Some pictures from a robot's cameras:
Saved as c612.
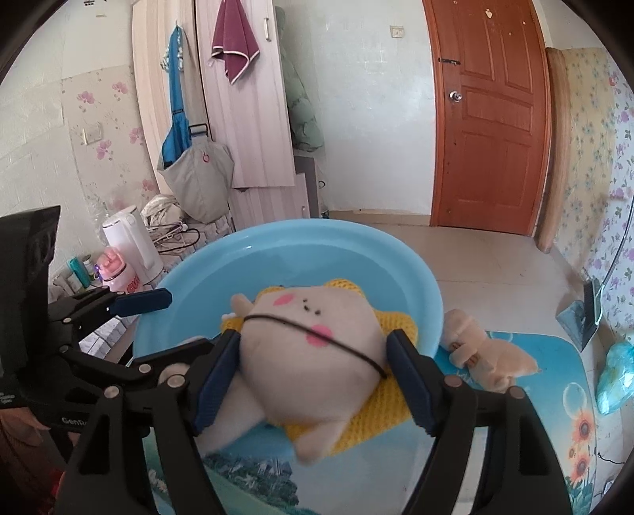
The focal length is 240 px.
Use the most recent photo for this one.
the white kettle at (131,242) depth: 50.3 cm
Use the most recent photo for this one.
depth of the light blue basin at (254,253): 28.4 cm
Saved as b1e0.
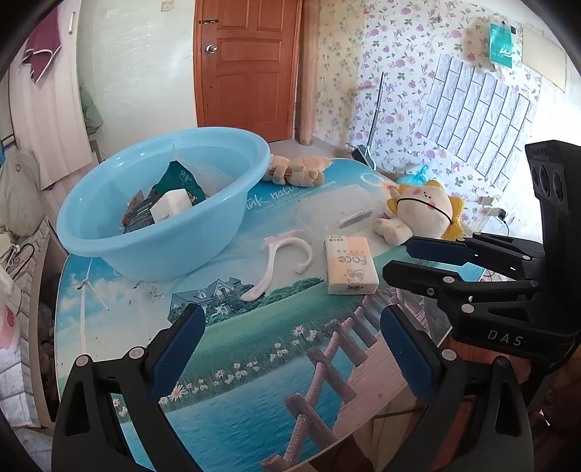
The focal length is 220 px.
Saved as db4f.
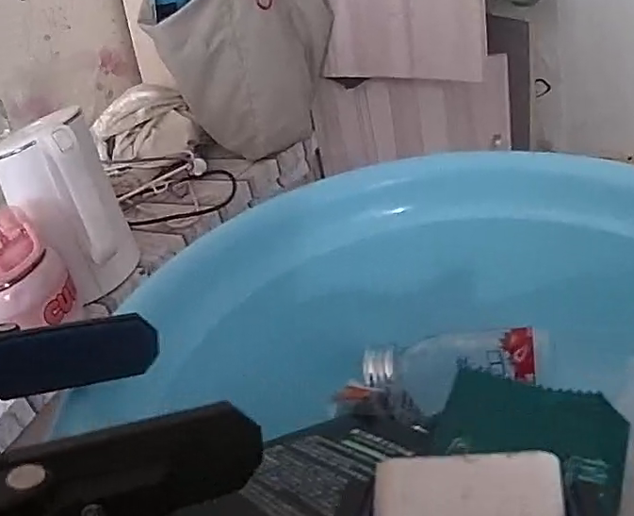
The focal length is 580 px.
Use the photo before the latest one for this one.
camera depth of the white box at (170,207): 16.4 cm
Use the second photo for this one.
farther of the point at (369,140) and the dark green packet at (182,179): The point at (369,140)
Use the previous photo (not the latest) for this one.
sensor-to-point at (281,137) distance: 189.0 cm
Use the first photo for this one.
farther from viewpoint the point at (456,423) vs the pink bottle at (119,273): The pink bottle at (119,273)
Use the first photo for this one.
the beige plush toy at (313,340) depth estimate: 9.9 cm
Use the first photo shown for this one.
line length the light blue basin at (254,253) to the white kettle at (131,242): 46.4 cm
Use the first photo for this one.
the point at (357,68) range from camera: 101.5 cm
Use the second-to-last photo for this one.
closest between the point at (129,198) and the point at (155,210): The point at (155,210)
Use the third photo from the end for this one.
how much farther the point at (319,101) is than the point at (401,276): 98.3 cm
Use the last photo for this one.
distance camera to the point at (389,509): 10.1 cm
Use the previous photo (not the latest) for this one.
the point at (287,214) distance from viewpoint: 28.7 cm
